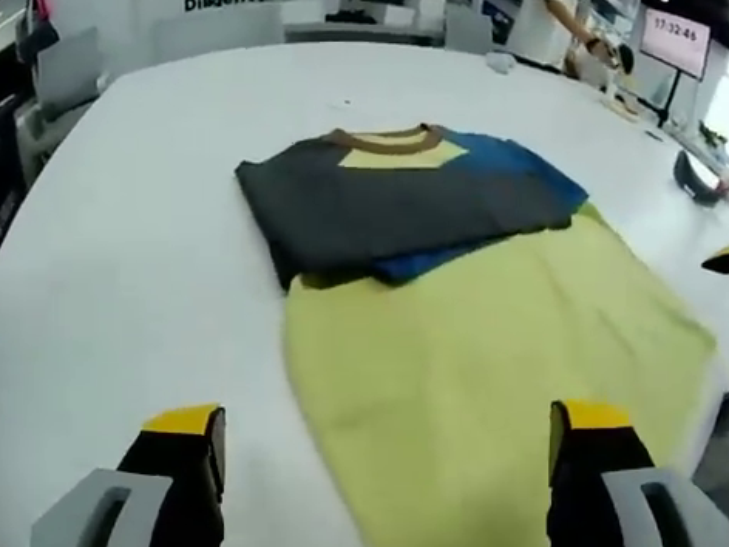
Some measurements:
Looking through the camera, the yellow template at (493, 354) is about 8 inches away.
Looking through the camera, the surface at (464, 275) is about 10 inches away.
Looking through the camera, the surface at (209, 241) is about 10 inches away.
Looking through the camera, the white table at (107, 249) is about 10 inches away.
